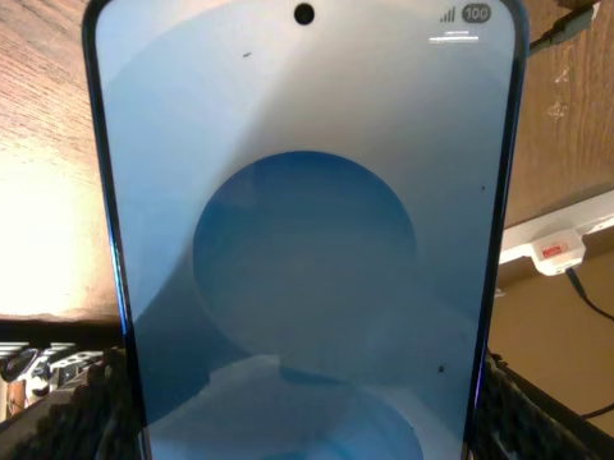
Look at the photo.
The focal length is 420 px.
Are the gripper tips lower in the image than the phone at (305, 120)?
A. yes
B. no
A
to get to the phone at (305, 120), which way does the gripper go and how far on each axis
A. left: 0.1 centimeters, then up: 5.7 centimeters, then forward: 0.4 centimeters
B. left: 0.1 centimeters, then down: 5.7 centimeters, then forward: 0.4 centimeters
A
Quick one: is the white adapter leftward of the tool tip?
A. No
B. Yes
A
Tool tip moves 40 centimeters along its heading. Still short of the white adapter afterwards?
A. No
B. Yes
A
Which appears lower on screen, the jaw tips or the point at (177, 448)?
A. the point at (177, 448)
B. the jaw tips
A
